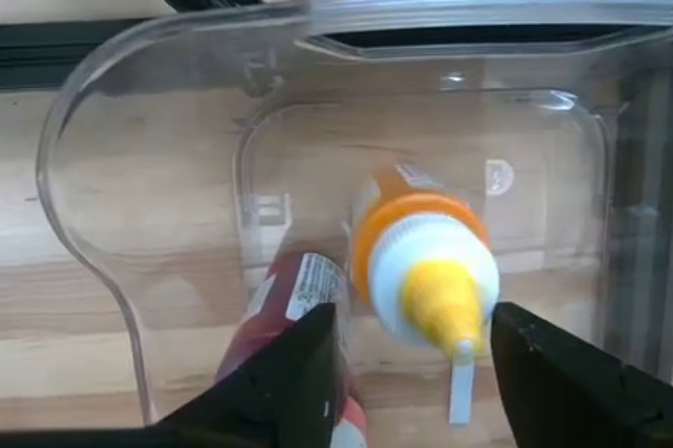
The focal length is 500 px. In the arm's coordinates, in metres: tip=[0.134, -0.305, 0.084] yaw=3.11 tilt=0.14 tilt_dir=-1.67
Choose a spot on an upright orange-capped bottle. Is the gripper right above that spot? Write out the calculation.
Upright orange-capped bottle: at (423, 272)
Going straight down, the gripper lands at: (425, 321)
Offset right in the image ~ -0.001 m
Offset up in the image ~ 0.013 m
Image right, in the arm's axes = (cos(yaw), sin(yaw)) = (cos(3.11), sin(3.11)) = (-1.000, 0.032)
Image up, in the arm's axes = (-sin(yaw), cos(yaw)) = (-0.032, -1.000)
Move = offset right * image right + offset up * image up = -0.001 * (-1.000, 0.032) + 0.013 * (-0.032, -1.000) = (0.001, -0.013) m
Goal = tip + move = (0.134, -0.305) + (0.001, -0.013) = (0.135, -0.318) m
Distance to move = sqrt(0.001**2 + (-0.013)**2) = 0.013 m
Lined up (within 0.02 m)? 0.013 < 0.02, so yes
